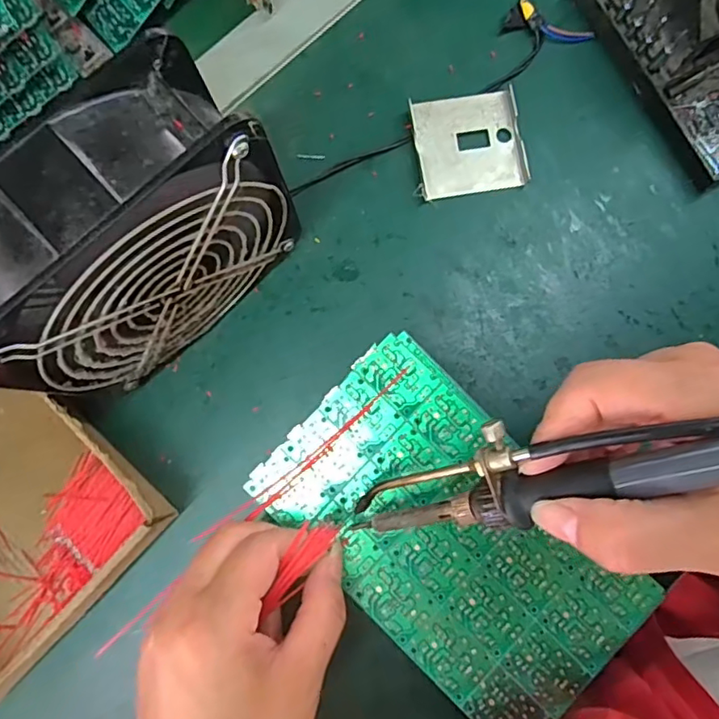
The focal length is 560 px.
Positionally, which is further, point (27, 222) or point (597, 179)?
point (597, 179)

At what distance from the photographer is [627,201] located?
0.35m

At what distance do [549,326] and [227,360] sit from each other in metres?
0.20

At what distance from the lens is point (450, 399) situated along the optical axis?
27.4cm

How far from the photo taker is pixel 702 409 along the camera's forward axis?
16.9 centimetres

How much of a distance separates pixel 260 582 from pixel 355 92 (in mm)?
302

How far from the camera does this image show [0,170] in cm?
21.0

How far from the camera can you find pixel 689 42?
321mm

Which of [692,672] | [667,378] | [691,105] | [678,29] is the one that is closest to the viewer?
[667,378]

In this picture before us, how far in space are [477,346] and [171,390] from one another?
7.46 inches

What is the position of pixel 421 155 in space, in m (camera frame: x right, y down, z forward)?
(0.040, -0.130, 0.354)

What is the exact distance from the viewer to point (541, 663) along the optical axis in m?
0.26

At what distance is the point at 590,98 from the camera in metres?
0.37

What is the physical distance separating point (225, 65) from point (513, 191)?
0.21m

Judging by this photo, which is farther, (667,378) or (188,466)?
(188,466)

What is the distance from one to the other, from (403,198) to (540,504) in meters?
0.23

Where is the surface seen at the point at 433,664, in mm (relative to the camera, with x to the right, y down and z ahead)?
(35, 140, 262)

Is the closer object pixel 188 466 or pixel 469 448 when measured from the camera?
pixel 469 448

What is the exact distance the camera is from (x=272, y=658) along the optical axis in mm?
219

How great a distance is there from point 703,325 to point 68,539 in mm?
401

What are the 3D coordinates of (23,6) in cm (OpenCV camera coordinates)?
(-20.7, -21.8, 35.1)

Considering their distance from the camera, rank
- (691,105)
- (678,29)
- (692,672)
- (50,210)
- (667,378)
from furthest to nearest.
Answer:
(691,105)
(678,29)
(692,672)
(50,210)
(667,378)

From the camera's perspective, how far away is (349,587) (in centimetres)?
26.7
